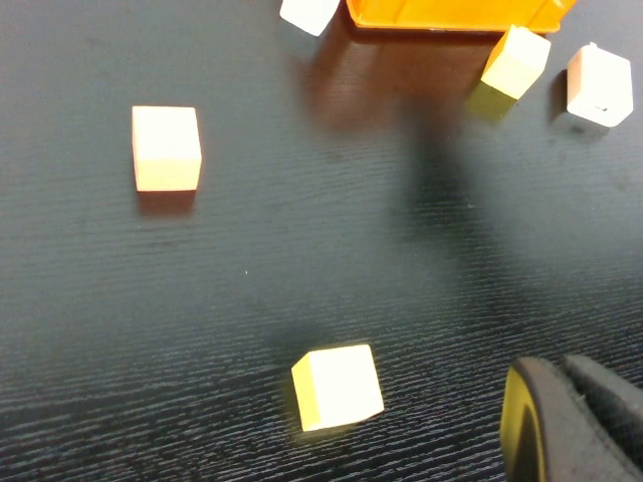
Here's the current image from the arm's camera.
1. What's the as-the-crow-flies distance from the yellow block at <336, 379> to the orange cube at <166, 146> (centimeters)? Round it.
~17 centimeters
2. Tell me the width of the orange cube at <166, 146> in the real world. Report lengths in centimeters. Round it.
It's about 4 centimeters across.
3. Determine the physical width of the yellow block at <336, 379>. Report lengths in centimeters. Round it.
My estimate is 5 centimeters.
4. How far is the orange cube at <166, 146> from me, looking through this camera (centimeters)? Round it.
The depth is 35 centimeters.
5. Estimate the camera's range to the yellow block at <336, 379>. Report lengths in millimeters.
The yellow block at <336, 379> sits about 317 millimeters away.
